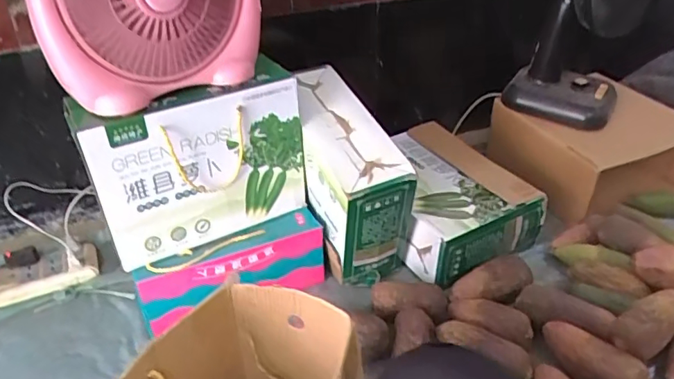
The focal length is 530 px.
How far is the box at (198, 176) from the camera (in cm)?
90.3
